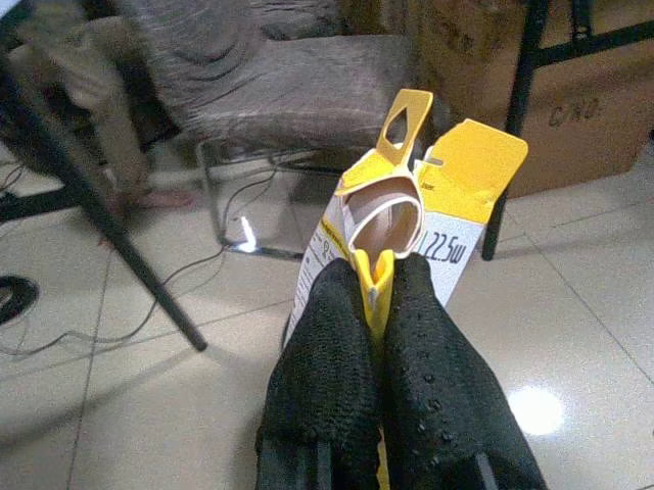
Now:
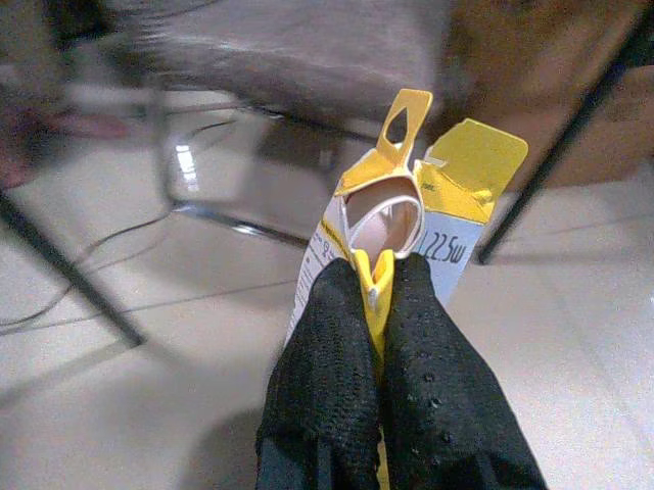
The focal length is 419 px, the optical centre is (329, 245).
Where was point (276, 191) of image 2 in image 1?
[306, 226]
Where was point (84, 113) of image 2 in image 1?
[162, 191]
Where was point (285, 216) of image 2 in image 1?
hidden
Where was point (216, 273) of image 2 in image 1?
[260, 292]
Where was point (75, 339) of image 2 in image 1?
[156, 349]
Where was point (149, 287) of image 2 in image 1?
[210, 308]
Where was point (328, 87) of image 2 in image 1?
[312, 127]
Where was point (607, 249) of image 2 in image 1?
[612, 236]
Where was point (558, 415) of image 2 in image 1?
[571, 384]
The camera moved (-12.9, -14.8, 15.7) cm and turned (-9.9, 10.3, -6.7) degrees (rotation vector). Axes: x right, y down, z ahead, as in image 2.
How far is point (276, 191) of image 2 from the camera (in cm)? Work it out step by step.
In image 1: (306, 226)
Lens distortion: small
Corrected for the turn = (306, 226) rotated by (9.9, -10.3, 6.7) degrees = (234, 143)
Shift in y = 143 − 191 = -48 px
Pixels from centre = 143 − 245 = -102 px
Depth = (focal length × move down − pixels from centre × move ahead) ÷ shift = (419 × (-14.8) − (-102) × 15.7) ÷ (-48) = (-6201.2 − (-1601.4)) ÷ (-48) = -4599.8 ÷ (-48) = 95.8 cm
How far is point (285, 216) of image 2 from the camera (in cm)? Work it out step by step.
In image 1: hidden, so can't triangulate
Estimated depth ≈ 93.3 cm
